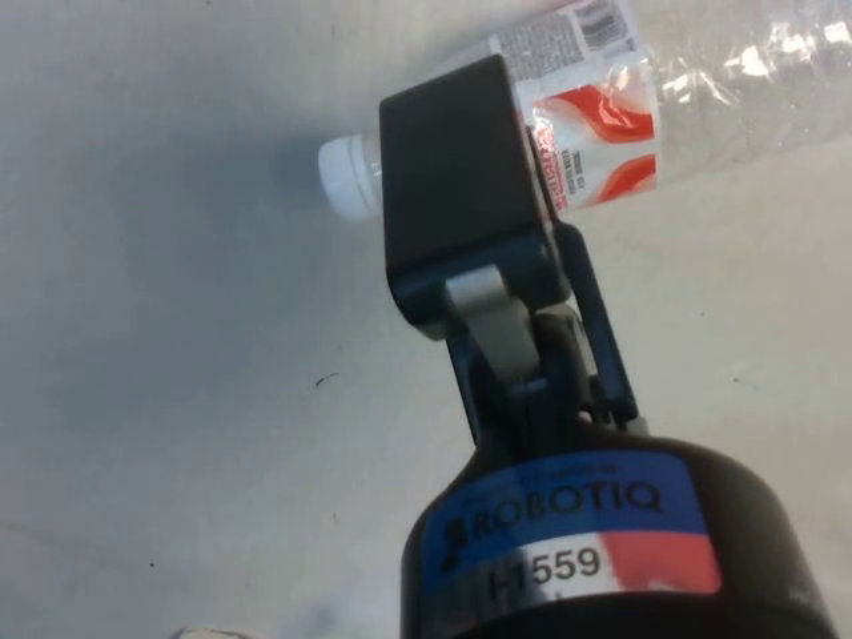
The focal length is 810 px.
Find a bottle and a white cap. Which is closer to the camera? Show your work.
Bottle: pixel (643, 96), depth: about 26.6 cm
White cap: pixel (344, 169), depth: about 30.2 cm
Comparison: 26.6 < 30.2
Answer: bottle
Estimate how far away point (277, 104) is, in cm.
32.6
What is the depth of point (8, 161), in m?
0.338
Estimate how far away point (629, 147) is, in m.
0.278
